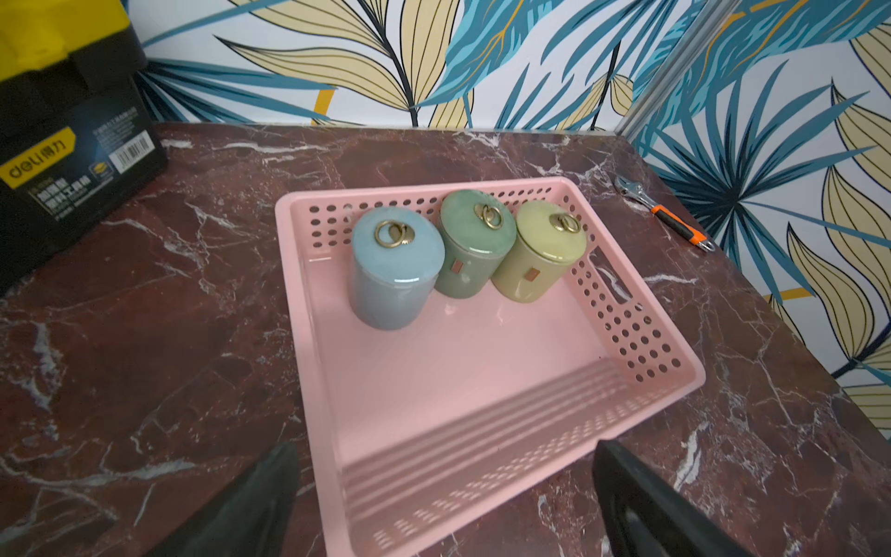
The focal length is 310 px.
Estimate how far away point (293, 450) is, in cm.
9.4
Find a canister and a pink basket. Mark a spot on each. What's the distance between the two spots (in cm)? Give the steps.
Canister: pixel (397, 242), depth ≈ 25.0 cm
Pink basket: pixel (453, 409), depth ≈ 29.3 cm
Difference across the image ≈ 14.9 cm
Depth difference = 29.3 - 25.0 = 4.3 cm
Total distance = √(difference across the image² + depth difference²) = √(14.9² + 4.3²) = 15.5 cm
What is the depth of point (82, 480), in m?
0.20
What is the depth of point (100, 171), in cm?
27.3
